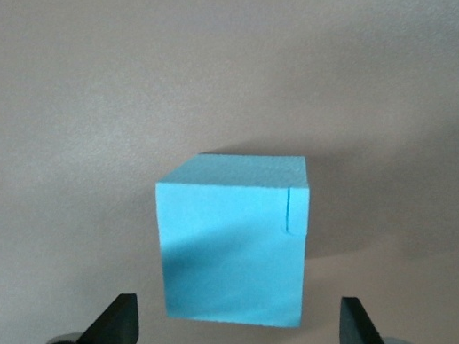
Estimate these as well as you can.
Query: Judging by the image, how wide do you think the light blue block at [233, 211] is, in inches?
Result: 2.3
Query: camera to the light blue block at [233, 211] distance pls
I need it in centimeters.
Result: 13.2
